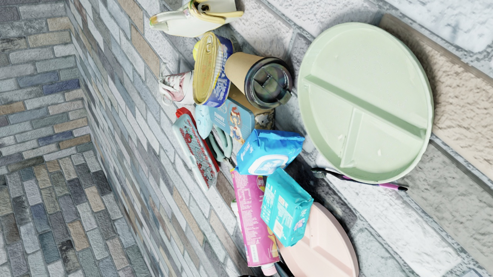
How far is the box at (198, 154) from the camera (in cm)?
92.2
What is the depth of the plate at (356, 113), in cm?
50.1
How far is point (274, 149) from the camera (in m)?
0.647
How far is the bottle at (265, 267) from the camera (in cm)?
84.9
